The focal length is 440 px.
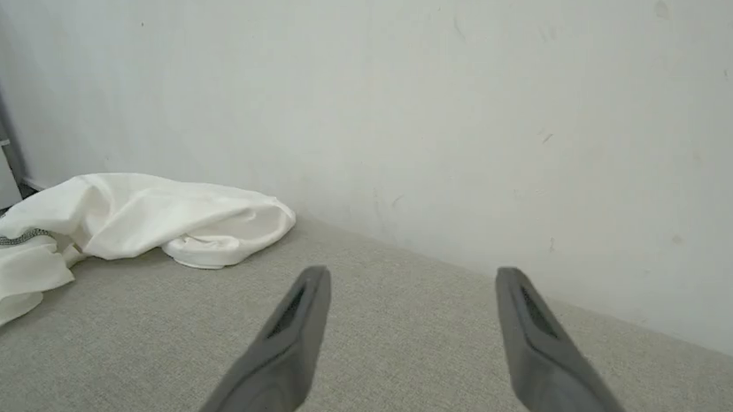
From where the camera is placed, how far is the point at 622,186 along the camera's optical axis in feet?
1.435

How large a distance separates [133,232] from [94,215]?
42 millimetres

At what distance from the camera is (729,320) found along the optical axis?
1.359 ft

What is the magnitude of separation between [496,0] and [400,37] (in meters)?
0.128

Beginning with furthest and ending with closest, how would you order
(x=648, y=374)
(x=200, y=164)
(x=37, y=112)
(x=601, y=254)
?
(x=37, y=112) → (x=200, y=164) → (x=601, y=254) → (x=648, y=374)

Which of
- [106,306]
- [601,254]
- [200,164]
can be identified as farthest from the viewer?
[200,164]

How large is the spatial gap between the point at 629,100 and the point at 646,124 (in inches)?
1.13

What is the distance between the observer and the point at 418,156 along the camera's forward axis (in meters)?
0.585

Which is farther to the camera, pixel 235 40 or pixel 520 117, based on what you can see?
pixel 235 40

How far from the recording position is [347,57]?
0.595 m

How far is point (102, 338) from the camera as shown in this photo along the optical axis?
0.350 meters

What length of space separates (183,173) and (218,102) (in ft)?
0.749

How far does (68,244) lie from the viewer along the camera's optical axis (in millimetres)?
447

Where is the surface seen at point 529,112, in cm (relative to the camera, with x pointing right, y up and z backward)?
(18.1, 10.4, -47.0)

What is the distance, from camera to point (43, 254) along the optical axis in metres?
0.411

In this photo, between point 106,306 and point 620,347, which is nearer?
point 620,347

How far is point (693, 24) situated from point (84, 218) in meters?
0.590

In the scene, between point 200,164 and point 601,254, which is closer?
point 601,254

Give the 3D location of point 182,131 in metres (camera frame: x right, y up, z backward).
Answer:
(-0.358, 0.146, -0.905)

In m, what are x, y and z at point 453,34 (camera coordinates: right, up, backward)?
(0.099, 0.193, -0.492)

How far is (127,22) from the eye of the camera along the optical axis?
87.8 centimetres

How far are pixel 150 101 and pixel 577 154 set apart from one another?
831 mm

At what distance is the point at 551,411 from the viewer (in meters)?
0.068
